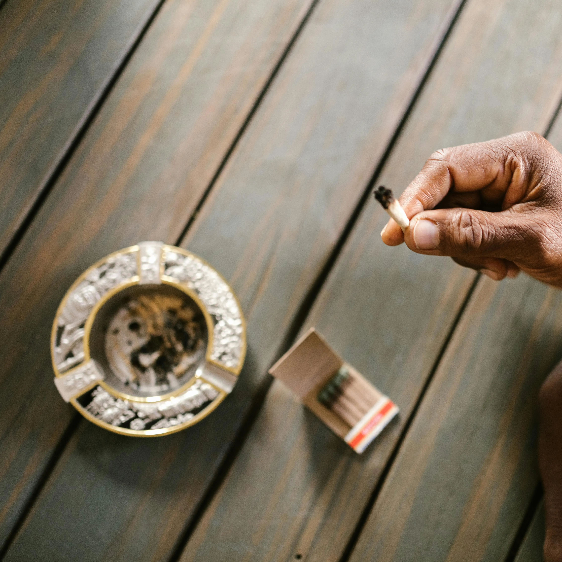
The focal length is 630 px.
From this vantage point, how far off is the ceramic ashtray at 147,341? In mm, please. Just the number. 401
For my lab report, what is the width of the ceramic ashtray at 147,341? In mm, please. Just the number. 123
